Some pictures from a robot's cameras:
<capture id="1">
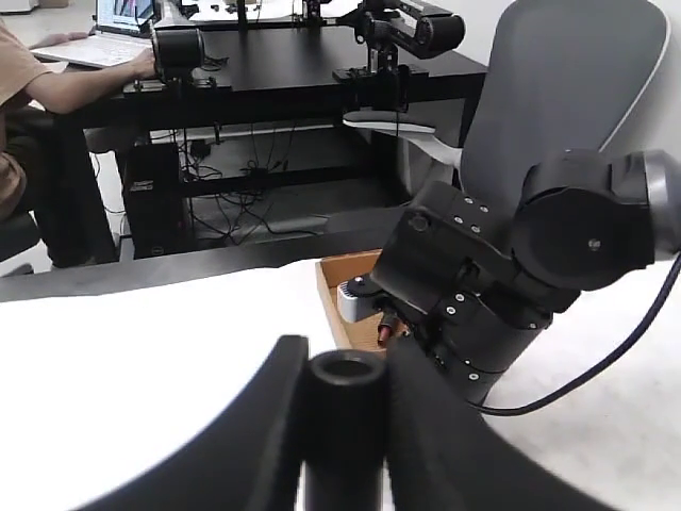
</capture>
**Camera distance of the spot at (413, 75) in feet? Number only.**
4.6

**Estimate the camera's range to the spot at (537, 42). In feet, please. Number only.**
3.8

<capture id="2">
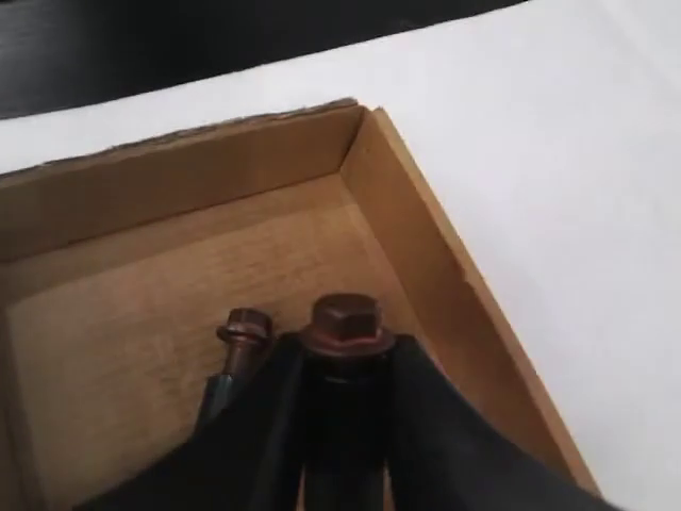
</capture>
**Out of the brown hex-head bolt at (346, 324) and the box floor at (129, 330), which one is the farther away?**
box floor

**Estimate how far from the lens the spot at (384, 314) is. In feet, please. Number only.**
0.7

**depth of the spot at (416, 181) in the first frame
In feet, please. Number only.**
7.1

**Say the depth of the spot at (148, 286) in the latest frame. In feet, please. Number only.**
0.6

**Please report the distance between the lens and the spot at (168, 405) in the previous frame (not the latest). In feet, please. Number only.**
1.5

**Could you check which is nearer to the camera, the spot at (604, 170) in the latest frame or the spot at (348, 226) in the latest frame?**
spot at (348, 226) in the latest frame

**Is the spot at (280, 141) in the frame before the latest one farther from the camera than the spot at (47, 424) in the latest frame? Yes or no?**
yes

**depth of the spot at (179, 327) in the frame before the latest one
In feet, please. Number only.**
1.8

